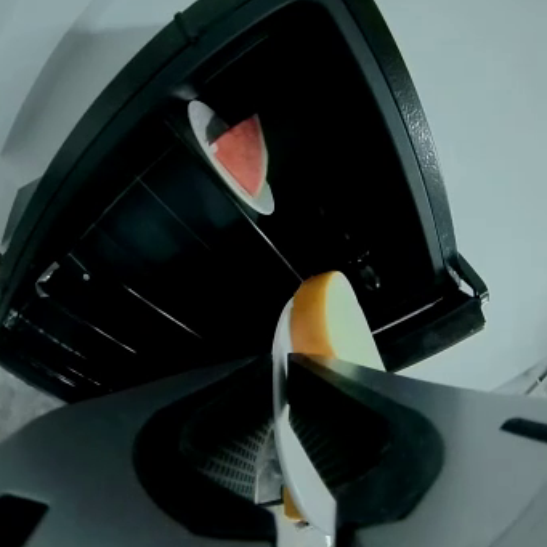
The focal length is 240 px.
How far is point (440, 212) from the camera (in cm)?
20.5
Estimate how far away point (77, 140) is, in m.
0.146
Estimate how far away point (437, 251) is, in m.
0.231
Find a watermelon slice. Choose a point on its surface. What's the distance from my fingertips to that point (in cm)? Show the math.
Where the fingertips would meet: pixel (294, 350), depth ≈ 11.0 cm
Watermelon slice: pixel (239, 151), depth ≈ 24.8 cm
Ahead = object depth − fingertip depth = 24.8 − 11.0 = 13.8 cm
Right of the fingertips ≈ -4.9 cm
Down from the fingertips ≈ -14.7 cm
Total distance = √(ahead² + right² + down²) = √(13.8² + (-4.9)² + (-14.7)²) = 20.7 cm
